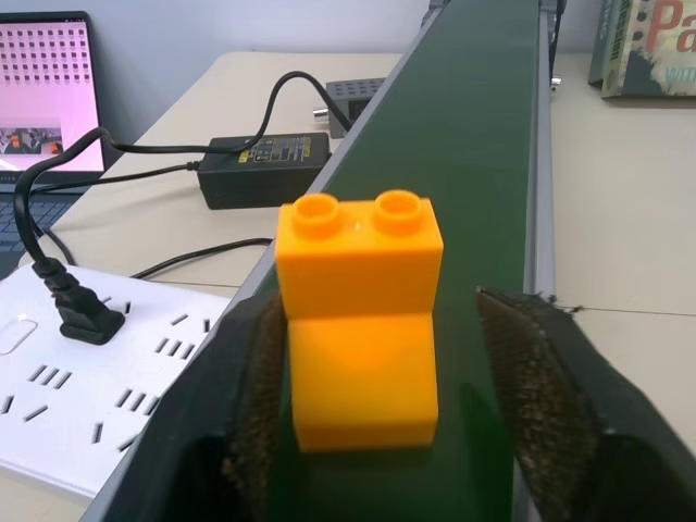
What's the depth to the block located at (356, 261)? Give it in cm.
About 8.8cm.
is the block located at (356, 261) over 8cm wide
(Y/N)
N
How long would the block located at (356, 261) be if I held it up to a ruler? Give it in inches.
Probably 2.2in.
